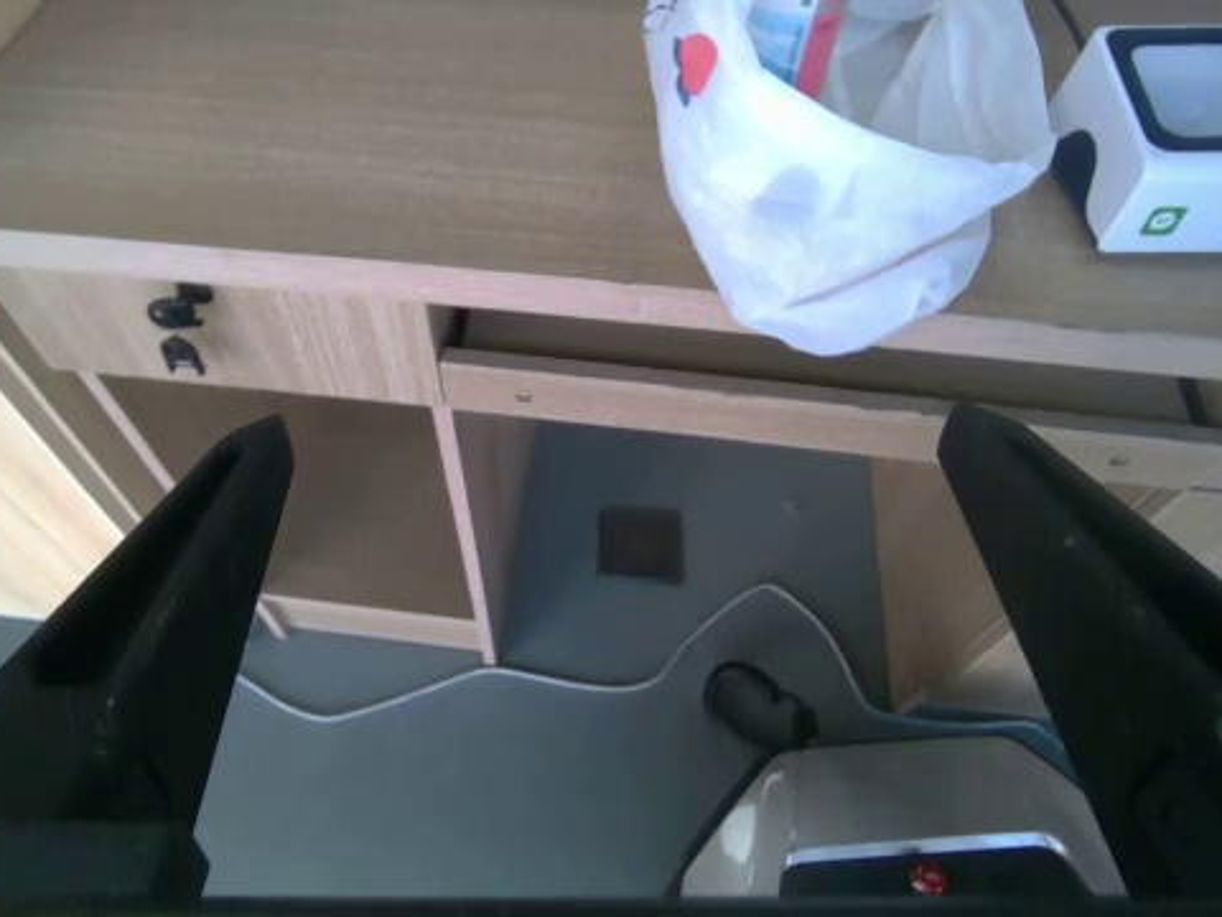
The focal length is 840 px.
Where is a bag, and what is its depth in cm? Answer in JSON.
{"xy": [836, 192], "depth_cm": 33.8}
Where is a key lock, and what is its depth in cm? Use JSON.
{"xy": [174, 317], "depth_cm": 47.3}
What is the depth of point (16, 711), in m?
0.078
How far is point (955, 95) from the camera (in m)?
0.462
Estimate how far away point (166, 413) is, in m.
0.685
